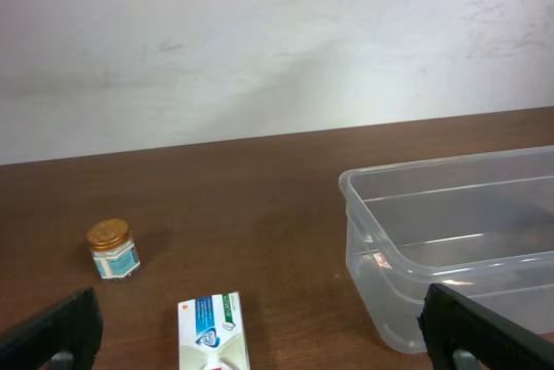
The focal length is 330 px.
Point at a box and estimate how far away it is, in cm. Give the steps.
Position in the image: (212, 333)
Edges: (178, 333), (243, 330)
Apparent size = √((243 − 178)² + (333 − 330)²) = 65 px
Real size ≈ 4.8 cm
Distance = focal length × real size ÷ apparent size = 330 × 4.8 ÷ 65 = 24.4 cm
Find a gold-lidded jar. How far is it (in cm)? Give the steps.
Position in the image: (112, 247)
Edges: (104, 221), (121, 277)
Apparent size = √((121 − 104)² + (277 − 221)²) = 59 px
Real size ≈ 5.7 cm
Distance = focal length × real size ÷ apparent size = 330 × 5.7 ÷ 59 = 31.9 cm
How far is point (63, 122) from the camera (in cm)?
55.2
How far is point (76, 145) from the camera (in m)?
0.575
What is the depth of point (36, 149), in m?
0.568
